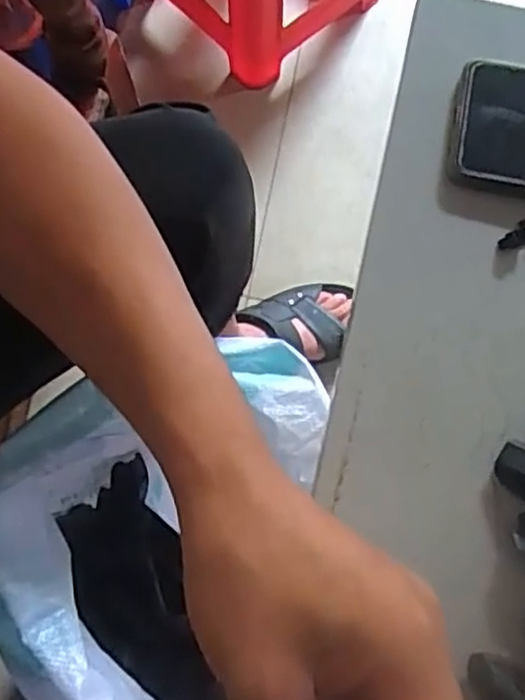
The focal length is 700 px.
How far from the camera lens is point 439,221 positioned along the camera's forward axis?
1.199ft

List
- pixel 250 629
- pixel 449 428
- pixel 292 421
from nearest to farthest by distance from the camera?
pixel 250 629, pixel 449 428, pixel 292 421

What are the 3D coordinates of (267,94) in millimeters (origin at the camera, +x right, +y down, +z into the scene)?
(7, -367, 978)

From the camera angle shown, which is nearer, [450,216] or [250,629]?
[250,629]

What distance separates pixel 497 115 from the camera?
369 millimetres

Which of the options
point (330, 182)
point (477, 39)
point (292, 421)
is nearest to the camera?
point (477, 39)

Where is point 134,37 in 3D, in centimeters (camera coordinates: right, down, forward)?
(-19.3, -47.3, 103.1)

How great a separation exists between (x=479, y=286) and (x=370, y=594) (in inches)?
7.09

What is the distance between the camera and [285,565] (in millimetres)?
245

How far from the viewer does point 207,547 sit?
252 mm

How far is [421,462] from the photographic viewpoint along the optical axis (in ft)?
1.11

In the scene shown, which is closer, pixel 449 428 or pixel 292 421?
pixel 449 428

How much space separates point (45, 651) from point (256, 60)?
781 millimetres

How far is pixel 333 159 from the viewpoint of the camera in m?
0.96

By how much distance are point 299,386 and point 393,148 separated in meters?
0.19

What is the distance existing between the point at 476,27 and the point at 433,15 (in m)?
0.03

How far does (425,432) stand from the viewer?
0.34m

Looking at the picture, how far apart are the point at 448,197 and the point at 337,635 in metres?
0.23

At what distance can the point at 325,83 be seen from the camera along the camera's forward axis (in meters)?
0.99

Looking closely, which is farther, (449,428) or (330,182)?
(330,182)

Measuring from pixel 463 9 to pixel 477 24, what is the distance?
0.01m

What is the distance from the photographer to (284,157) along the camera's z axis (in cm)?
95.7

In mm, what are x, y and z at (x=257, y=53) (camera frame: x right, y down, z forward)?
(-6, -409, 936)
